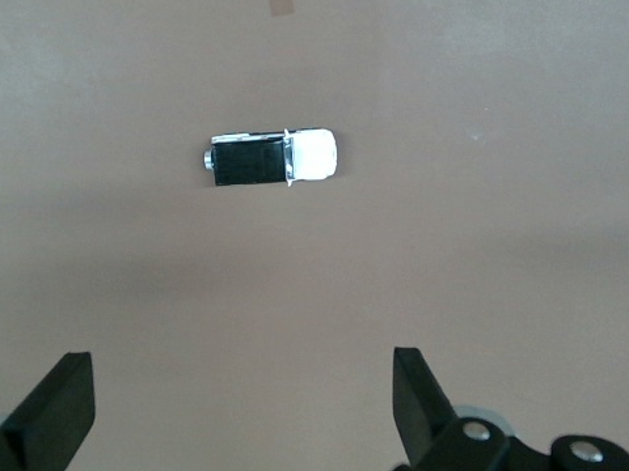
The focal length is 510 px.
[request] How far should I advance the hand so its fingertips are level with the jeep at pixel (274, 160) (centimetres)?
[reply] about 34.0 centimetres
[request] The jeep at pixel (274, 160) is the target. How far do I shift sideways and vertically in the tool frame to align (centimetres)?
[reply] right: 0.6 centimetres; up: 4.3 centimetres
